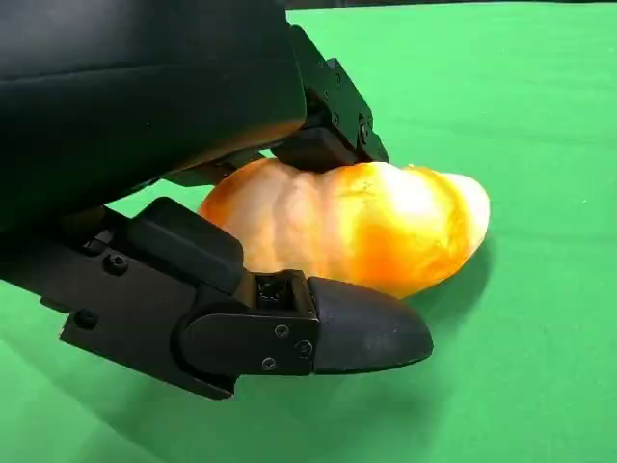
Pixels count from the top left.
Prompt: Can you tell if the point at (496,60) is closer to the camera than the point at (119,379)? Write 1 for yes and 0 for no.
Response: 0

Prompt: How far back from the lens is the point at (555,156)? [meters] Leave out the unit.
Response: 0.190

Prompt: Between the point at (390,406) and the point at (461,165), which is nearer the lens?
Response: point at (390,406)

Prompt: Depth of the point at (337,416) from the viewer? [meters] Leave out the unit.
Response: 0.110

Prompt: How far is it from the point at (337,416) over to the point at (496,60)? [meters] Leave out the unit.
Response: 0.303

